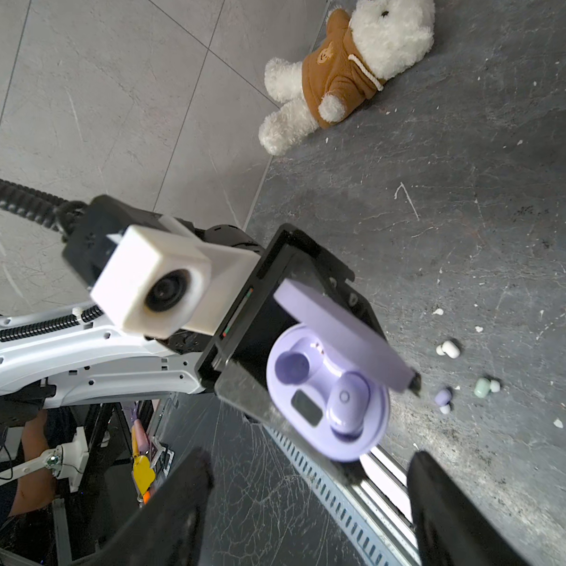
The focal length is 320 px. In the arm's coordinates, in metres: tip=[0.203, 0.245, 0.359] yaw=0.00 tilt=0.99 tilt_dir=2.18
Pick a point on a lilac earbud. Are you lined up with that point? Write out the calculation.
Lilac earbud: at (349, 394)
Where the gripper would land, going straight down: (366, 448)
Gap right in the picture ≈ -0.003 m
Gap up in the picture ≈ 0.018 m
Picture right, in the arm's axes = (cos(yaw), sin(yaw)) = (cos(0.00), sin(0.00)) = (1.000, 0.000)
Picture up, in the arm's axes = (-sin(yaw), cos(yaw)) = (0.000, 1.000)
Move = gap right * picture right + gap up * picture up = -0.003 * (1.000, 0.000) + 0.018 * (0.000, 1.000) = (-0.003, 0.018) m
New position = tip + move = (0.203, 0.245) + (-0.003, 0.018) = (0.200, 0.263) m
Length of the move = sqrt((-0.003)^2 + 0.018^2) = 0.018 m
Lined up (within 0.02 m)? 0.018 < 0.02, so yes
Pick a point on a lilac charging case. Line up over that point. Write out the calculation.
Lilac charging case: at (334, 366)
Where the gripper would land, going straight down: (366, 448)
Gap right in the picture ≈ -0.013 m
Gap up in the picture ≈ 0.028 m
Picture right, in the arm's axes = (cos(yaw), sin(yaw)) = (cos(0.00), sin(0.00)) = (1.000, 0.000)
Picture up, in the arm's axes = (-sin(yaw), cos(yaw)) = (0.000, 1.000)
Move = gap right * picture right + gap up * picture up = -0.013 * (1.000, 0.000) + 0.028 * (0.000, 1.000) = (-0.013, 0.028) m
New position = tip + move = (0.203, 0.245) + (-0.013, 0.028) = (0.190, 0.273) m
Length of the move = sqrt((-0.013)^2 + 0.028^2) = 0.031 m
Lined up before moving (within 0.02 m)? 0.031 >= 0.02, so no
